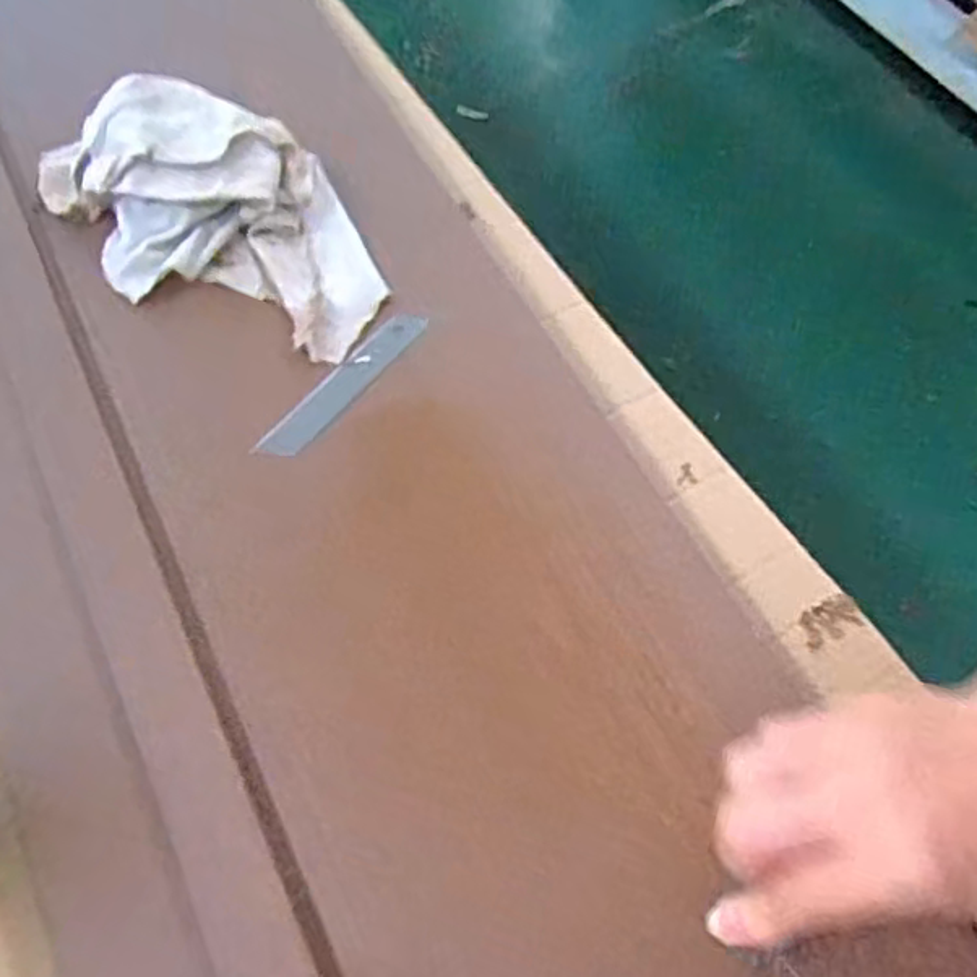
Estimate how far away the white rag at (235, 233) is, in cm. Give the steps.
Edge pixels: (46, 151), (389, 298)
Real span: about 18.6 cm
Span in pixels = sqrt((389 - 46)^2 + (298 - 151)^2) = 373 px
Focal length: about 930 px
Distance = focal length * real span / span in pixels = 930 * 18.6 / 373 = 46.4 cm
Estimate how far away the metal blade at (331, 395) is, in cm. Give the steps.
Edge pixels: (272, 454), (417, 316)
Real span: about 9.4 cm
Span in pixels = sqrt((417 - 272)^2 + (454 - 316)^2) = 200 px
Distance = focal length * real span / span in pixels = 930 * 9.4 / 200 = 43.7 cm
